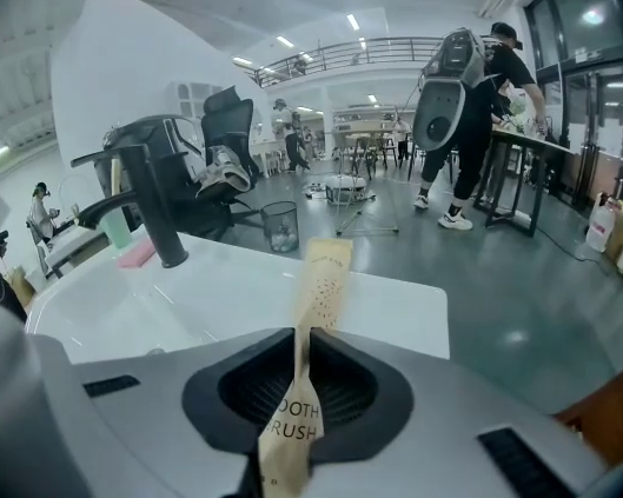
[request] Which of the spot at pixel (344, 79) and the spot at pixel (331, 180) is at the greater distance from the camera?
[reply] spot at pixel (344, 79)
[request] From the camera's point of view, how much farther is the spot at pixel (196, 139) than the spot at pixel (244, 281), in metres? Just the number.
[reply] 1.06
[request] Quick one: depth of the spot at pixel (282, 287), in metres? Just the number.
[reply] 0.18
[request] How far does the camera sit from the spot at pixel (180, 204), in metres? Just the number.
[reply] 1.05
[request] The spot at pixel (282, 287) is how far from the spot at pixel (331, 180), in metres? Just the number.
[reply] 1.72
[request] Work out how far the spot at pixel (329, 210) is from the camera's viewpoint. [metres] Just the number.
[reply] 1.63
